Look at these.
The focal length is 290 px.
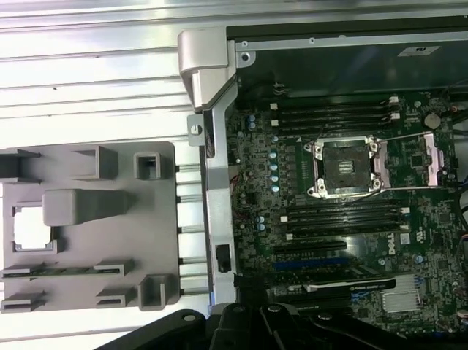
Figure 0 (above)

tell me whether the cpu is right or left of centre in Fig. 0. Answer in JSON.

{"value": "left"}

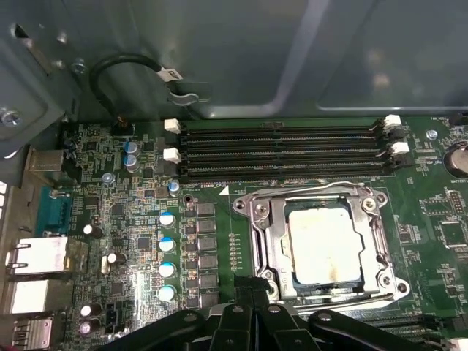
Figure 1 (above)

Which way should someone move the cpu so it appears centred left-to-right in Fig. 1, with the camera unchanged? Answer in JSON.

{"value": "left"}

